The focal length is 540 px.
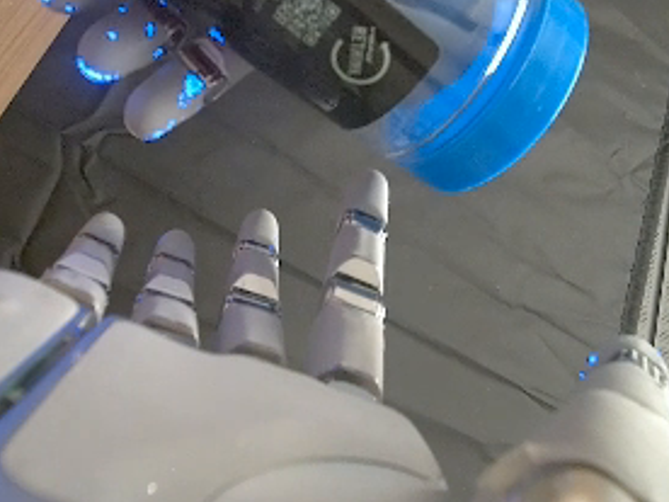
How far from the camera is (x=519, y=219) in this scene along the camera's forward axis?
0.760 metres

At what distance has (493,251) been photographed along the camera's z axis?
73.4 cm

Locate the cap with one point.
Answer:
(500,71)

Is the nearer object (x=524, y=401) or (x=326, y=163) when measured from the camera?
(x=326, y=163)

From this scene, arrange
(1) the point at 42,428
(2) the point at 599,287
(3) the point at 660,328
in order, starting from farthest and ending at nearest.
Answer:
(3) the point at 660,328
(2) the point at 599,287
(1) the point at 42,428

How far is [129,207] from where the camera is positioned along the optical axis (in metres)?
0.538

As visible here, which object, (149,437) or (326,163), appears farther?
(326,163)

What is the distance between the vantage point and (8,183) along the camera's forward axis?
0.493 meters

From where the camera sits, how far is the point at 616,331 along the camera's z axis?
0.806 meters

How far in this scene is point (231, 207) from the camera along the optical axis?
585 millimetres

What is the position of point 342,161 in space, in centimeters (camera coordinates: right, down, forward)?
(0.8, -10.2, 65.6)

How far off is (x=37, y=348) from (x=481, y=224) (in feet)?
2.310

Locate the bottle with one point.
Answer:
[299, 13]

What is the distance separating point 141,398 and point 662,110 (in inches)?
41.19

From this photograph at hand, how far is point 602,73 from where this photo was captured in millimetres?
870

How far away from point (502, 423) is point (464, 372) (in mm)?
81

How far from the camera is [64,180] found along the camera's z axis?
51.5 cm

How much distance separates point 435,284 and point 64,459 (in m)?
0.647

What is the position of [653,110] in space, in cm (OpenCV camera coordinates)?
(51.6, -21.4, 90.7)
